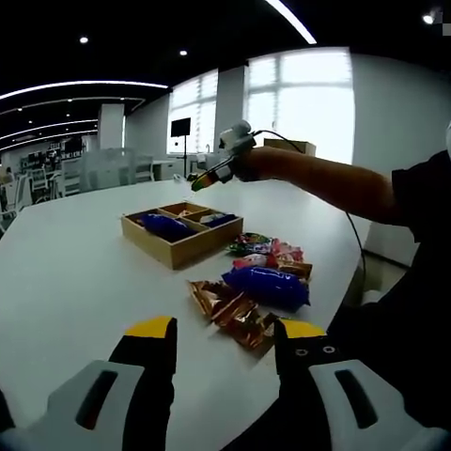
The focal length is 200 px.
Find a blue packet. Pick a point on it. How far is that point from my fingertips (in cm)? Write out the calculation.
Where the fingertips would meet: at (218, 304), depth ≈ 12.4 cm
Blue packet: at (271, 287), depth ≈ 23.5 cm
Ahead = object depth - fingertip depth = 23.5 - 12.4 = 11.1 cm
Right of the fingertips ≈ 6.3 cm
Down from the fingertips ≈ 2.4 cm
Straight-line distance = √(ahead² + right² + down²) = √(11.1² + 6.3² + 2.4²) = 13.0 cm
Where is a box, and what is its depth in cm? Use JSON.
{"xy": [183, 253], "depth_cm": 32.6}
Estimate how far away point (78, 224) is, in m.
0.478
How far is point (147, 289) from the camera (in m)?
0.263
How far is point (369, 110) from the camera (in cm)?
147.4
